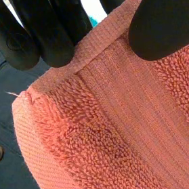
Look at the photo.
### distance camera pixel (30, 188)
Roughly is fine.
Its depth is about 0.22 metres.

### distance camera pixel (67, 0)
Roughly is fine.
Its depth is about 0.13 metres.

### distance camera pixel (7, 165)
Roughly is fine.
Its depth is about 0.24 metres.

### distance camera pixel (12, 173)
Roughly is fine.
Its depth is about 0.23 metres.

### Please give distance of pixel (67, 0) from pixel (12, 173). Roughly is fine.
Best guess: 0.16 metres.

